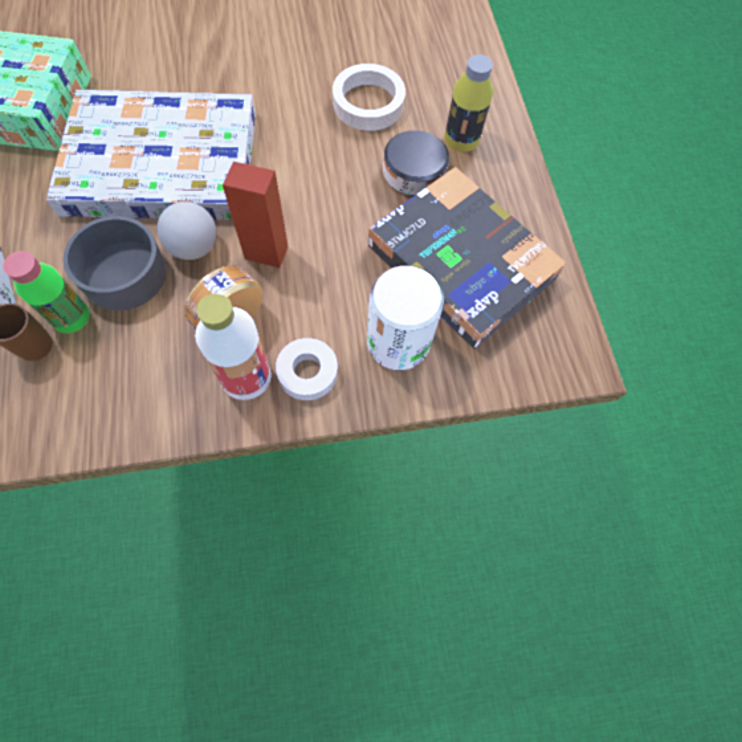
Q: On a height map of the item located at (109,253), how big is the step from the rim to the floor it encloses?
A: Approximately 4.1 cm
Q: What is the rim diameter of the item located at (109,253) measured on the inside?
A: Approximately 9.3 cm
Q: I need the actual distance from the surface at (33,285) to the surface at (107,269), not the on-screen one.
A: Approximately 11.9 cm
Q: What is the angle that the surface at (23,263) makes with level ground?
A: Approximately 0 deg
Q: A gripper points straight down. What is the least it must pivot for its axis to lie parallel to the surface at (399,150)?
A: Approximately 90 deg
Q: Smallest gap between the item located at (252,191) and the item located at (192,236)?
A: Approximately 3.2 cm
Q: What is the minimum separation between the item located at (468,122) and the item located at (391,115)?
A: Approximately 6.8 cm
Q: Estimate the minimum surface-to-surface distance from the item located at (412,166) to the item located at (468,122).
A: Approximately 2.6 cm
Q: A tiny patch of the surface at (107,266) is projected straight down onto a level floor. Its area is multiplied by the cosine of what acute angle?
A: Approximately 0 deg
